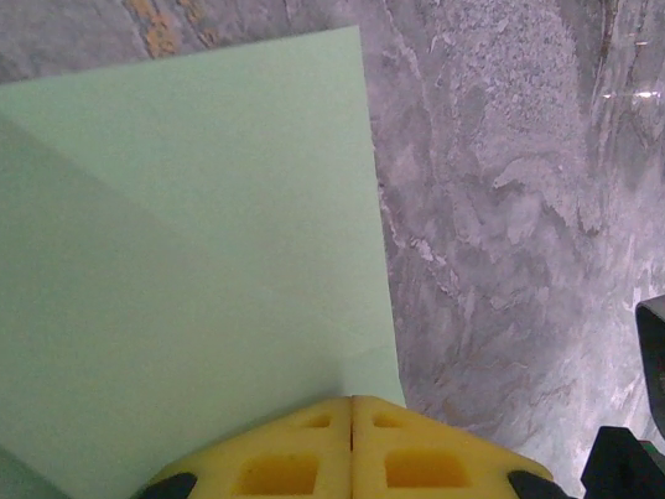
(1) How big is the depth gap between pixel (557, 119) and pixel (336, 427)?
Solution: 7.8 centimeters
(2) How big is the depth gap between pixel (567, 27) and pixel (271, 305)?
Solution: 7.1 centimeters
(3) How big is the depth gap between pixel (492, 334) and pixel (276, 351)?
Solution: 7.0 centimeters
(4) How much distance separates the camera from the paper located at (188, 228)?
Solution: 6.3 centimeters
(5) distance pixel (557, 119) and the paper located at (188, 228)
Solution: 13.5 centimeters
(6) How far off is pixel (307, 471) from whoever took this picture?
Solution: 7.0 centimeters
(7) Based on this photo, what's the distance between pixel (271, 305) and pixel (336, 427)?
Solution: 2.2 centimeters
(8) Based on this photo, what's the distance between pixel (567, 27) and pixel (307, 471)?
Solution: 14.7 centimeters
